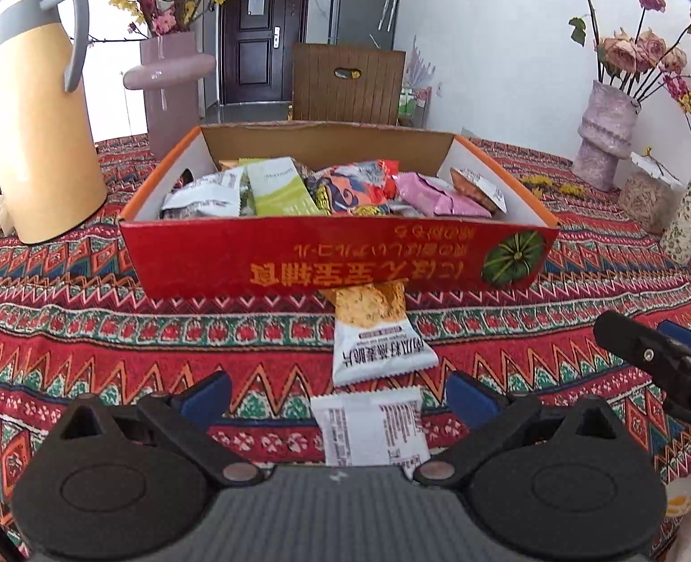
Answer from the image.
Say the depth of the spot at column 360, row 174. Report lengths in centimetres. Approximately 29.8 centimetres.
Which is more close to camera, the spot at column 225, row 67 or the spot at column 578, row 352? the spot at column 578, row 352
Identify the one closer to the camera: the spot at column 348, row 401 or the spot at column 235, row 353. That's the spot at column 348, row 401.
which is deeper the spot at column 352, row 118 or the spot at column 571, row 120 The spot at column 352, row 118 sits farther back.
